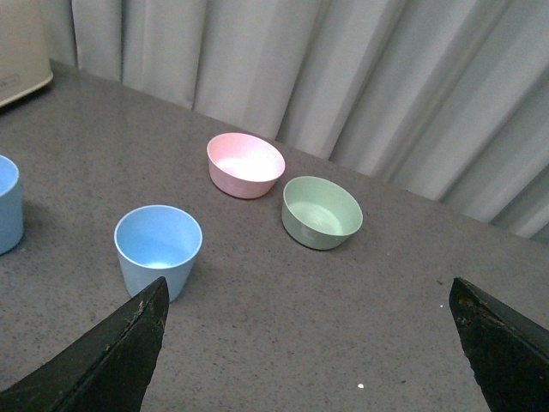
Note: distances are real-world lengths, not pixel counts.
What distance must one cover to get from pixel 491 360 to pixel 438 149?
0.646 meters

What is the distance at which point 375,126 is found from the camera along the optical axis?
64.4 centimetres

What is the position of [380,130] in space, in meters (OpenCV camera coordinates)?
(0.198, -0.150, 0.640)

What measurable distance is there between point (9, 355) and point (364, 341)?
1.127 ft

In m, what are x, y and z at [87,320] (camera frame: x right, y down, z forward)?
(-0.176, 0.104, 0.318)

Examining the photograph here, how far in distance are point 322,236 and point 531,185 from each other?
0.500 metres

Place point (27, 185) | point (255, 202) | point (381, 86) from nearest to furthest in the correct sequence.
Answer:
point (27, 185) → point (255, 202) → point (381, 86)

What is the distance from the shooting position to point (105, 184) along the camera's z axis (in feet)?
1.479

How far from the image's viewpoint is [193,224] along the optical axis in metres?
0.339

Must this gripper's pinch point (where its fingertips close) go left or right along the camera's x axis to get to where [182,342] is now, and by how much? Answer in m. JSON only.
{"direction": "left", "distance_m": 0.098}

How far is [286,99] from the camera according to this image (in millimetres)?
629

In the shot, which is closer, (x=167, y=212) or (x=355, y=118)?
(x=167, y=212)

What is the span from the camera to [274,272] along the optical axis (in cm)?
42.5

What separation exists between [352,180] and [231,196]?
0.830 feet

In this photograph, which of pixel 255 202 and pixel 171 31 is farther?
pixel 171 31

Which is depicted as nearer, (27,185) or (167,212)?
(167,212)

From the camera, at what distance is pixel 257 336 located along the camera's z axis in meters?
0.356

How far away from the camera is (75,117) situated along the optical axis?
535 mm

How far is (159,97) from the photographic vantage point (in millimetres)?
653

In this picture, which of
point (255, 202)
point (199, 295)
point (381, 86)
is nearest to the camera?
point (199, 295)

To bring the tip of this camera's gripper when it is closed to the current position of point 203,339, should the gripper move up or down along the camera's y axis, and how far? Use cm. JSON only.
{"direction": "down", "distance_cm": 10.5}

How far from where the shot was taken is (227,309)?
1.211ft

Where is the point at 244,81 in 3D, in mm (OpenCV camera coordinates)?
(-54, -229, 606)

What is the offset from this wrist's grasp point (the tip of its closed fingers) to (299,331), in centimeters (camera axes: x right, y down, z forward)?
(1.9, 11.1, 27.4)

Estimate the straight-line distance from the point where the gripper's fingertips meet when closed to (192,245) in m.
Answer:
0.256

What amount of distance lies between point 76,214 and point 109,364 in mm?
389

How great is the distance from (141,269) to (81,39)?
0.521 m
